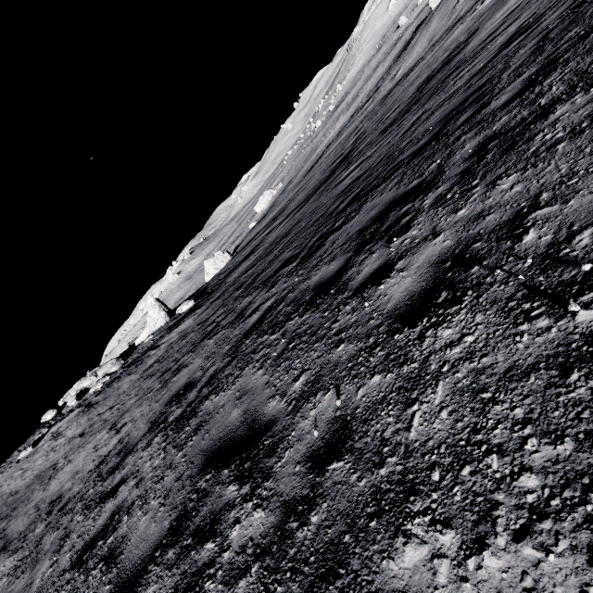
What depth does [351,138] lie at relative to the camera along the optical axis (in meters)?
25.8

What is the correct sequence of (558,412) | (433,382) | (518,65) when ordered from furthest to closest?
1. (518,65)
2. (433,382)
3. (558,412)

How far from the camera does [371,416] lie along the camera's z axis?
205 cm

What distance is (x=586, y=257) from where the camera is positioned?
170cm

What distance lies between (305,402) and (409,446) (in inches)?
48.1

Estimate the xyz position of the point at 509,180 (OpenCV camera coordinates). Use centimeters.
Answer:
(205, -112, 285)

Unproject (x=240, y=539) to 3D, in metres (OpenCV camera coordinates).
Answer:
(-0.41, 1.76, 2.15)

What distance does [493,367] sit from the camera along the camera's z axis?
165 centimetres

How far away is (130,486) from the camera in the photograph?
482 centimetres

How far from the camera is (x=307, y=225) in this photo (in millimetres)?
10703

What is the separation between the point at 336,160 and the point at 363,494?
24014 millimetres

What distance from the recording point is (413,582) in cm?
124

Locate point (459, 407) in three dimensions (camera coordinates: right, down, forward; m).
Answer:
(0.89, 0.61, 1.63)

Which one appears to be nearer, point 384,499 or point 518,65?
point 384,499

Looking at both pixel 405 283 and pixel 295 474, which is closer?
pixel 295 474

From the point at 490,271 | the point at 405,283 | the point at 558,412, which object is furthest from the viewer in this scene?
the point at 405,283

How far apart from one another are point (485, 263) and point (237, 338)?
5043 millimetres

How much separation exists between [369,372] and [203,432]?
2823mm

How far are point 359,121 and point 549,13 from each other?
28610mm

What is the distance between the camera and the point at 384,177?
7.02 m

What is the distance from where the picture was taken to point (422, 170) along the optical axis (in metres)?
5.05

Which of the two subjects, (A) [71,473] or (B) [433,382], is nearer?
(B) [433,382]

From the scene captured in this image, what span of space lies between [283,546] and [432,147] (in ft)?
21.2
